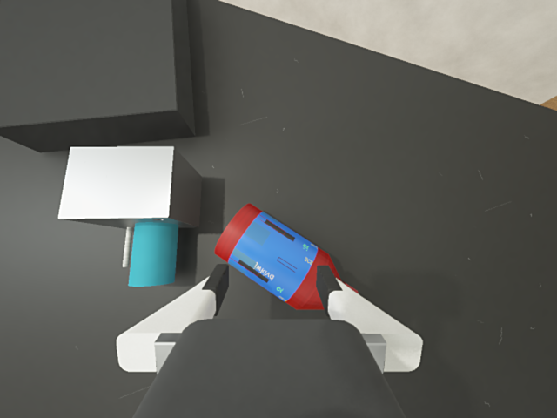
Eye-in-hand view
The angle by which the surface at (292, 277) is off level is 12°.
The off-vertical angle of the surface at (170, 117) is 0°.
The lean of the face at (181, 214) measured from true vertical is 0°.
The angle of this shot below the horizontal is 79°.
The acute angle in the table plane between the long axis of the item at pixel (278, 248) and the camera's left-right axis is 33°.
